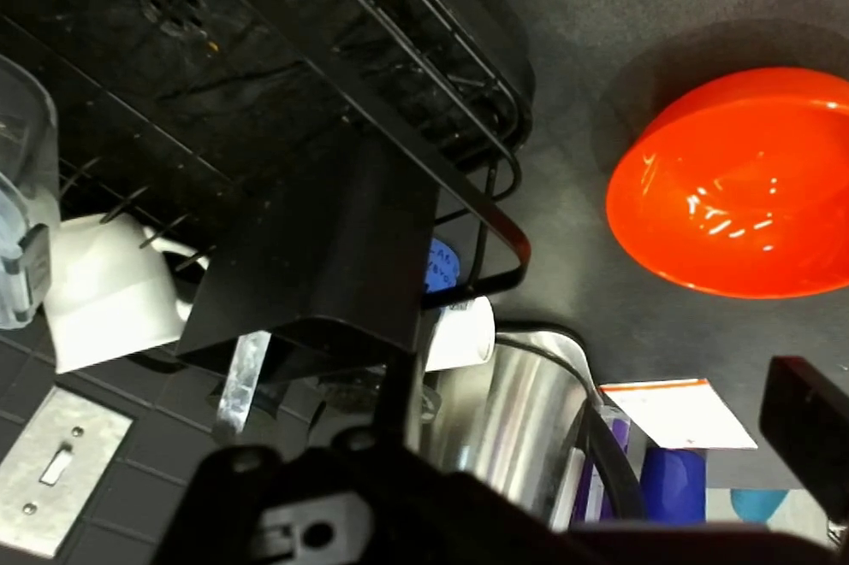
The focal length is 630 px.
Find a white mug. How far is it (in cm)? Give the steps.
Position in the image: (113, 286)
Endpoints: (102, 213), (130, 353)
Span in the image = √((130 - 102)² + (353 - 213)²) = 143 px
True span ≈ 9.5 cm
Distance = focal length × true span / span in the image = 630 × 9.5 / 143 = 41.9 cm
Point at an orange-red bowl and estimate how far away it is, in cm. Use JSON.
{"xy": [772, 183], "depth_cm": 33.3}
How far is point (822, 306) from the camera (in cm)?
41.3
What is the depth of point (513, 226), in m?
0.232
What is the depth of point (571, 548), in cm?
8.0
